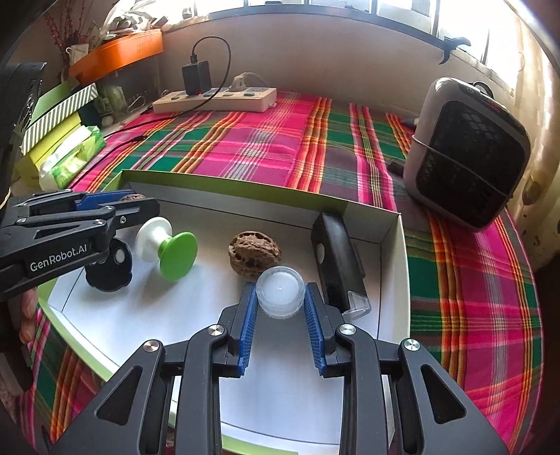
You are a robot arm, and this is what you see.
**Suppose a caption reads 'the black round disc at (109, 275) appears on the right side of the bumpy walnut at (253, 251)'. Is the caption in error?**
yes

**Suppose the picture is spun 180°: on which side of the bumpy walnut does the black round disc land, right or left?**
right

